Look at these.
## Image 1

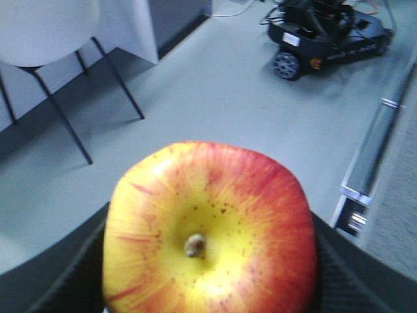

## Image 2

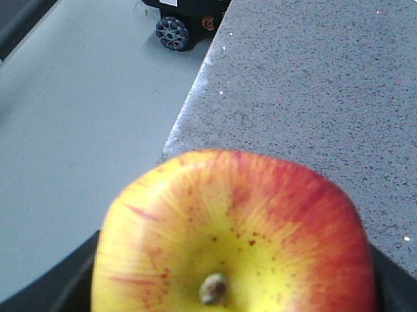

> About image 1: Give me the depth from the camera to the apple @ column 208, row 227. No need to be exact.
0.1 meters
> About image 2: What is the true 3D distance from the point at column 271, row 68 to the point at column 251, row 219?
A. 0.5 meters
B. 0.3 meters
A. 0.5 meters
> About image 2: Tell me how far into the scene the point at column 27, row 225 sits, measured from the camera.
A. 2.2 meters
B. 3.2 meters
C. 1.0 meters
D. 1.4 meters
D. 1.4 meters
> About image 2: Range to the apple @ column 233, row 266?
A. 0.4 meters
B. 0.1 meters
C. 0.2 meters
B. 0.1 meters
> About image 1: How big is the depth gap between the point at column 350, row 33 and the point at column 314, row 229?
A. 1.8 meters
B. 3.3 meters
A. 1.8 meters
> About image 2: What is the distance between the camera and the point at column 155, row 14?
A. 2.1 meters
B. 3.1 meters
A. 2.1 meters
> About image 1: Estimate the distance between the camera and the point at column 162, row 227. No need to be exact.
0.1 meters
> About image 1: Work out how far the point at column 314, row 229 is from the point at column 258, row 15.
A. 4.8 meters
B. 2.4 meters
B. 2.4 meters
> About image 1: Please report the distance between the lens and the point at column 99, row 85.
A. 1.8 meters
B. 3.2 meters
A. 1.8 meters
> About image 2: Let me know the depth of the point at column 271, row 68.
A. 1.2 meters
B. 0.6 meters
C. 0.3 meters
B. 0.6 meters
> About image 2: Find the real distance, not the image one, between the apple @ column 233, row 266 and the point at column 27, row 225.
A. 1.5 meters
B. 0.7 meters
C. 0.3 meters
A. 1.5 meters
